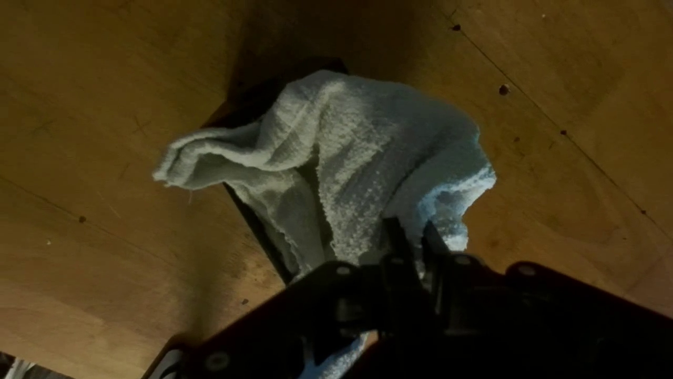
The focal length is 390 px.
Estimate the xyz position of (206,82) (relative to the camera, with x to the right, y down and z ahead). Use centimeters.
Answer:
(-10.1, -8.3, 29.7)

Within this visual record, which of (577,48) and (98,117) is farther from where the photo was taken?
(577,48)

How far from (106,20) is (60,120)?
3.25 inches

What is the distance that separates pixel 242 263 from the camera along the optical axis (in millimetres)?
351

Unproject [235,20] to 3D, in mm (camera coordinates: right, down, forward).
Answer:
(-76, -127, 286)

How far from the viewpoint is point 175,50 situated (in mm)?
286

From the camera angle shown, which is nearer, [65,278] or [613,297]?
[613,297]

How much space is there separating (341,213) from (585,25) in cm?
30.1

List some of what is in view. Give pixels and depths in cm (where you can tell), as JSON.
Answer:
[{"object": "box", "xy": [264, 242]}, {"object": "towel", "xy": [352, 137], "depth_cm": 18.2}]

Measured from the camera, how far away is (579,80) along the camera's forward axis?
0.348m

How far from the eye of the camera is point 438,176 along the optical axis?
164 mm

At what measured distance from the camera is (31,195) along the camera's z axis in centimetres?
30.1

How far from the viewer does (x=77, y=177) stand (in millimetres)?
303

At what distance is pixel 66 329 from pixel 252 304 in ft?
0.534

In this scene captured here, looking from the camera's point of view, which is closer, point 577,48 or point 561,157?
point 577,48

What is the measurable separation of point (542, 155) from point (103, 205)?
391 mm

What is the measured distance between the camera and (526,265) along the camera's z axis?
0.403 ft

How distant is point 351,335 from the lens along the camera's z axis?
0.123m
